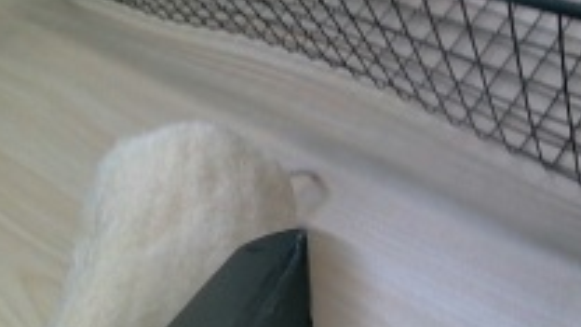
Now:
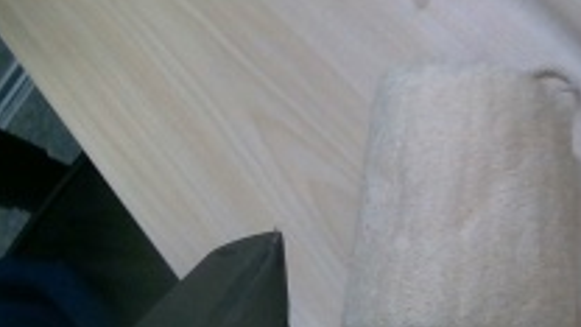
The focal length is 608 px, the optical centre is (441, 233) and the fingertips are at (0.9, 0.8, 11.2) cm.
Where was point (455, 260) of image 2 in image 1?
[132, 272]
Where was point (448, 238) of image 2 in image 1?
[128, 256]
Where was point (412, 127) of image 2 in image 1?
[111, 180]
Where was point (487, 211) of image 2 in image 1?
[176, 232]
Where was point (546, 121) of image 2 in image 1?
[246, 162]
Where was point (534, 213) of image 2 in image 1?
[228, 233]
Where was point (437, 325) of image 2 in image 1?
out of view
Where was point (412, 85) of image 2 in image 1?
[117, 152]
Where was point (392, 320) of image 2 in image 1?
out of view
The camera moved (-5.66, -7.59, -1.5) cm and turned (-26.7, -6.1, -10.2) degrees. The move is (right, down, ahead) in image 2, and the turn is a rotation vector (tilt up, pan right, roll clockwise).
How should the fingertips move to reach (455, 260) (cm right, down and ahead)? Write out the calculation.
Same point in image 1: (132, 272)
Lens distortion: small
Without the rotation = (132, 272) rotated by (26.7, 6.1, 10.2) degrees = (207, -74)
Shift in y = -74 - 260 = -334 px
Pixels from centre = -74 - 233 = -307 px
Depth = (focal length × move down - pixels from centre × move ahead) / shift = (608 × (-7.59) - (-307) × (-1.5)) / (-334) = (-4614.72 - 460.5) / (-334) = -5075.22 / (-334) = 15.2 cm
Right of the camera = (x - centre x) × depth / focal length = (455 - 441) × 15.2 / 608 = 0.3 cm
Down from the camera = (y - centre y) × depth / focal length = (260 - 233) × 15.2 / 608 = 0.7 cm
From the fingertips = (right, down, depth) - fingertips = (0.3, 0.7, 15.2) - (0.9, 0.8, 11.2) = (-0.6, -0.1, 4.0) cm
Between the fingers? no
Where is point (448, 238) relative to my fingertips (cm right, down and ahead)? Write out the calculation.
Same point in image 1: (128, 256)
Lens distortion: small
Without the rotation = (128, 256) rotated by (26.7, 6.1, 10.2) degrees = (203, -94)
Shift in y = -94 - 238 = -332 px
Pixels from centre = -94 - 233 = -327 px
Depth = (focal length × move down - pixels from centre × move ahead) / shift = (608 × (-7.59) - (-327) × (-1.5)) / (-332) = (-4614.72 - 490.5) / (-332) = -5105.22 / (-332) = 15.4 cm
Right of the camera = (x - centre x) × depth / focal length = (448 - 441) × 15.4 / 608 = 0.2 cm
Down from the camera = (y - centre y) × depth / focal length = (238 - 233) × 15.4 / 608 = 0.1 cm
From the fingertips = (right, down, depth) - fingertips = (0.2, 0.1, 15.4) - (0.9, 0.8, 11.2) = (-0.7, -0.7, 4.2) cm
Between the fingers? no
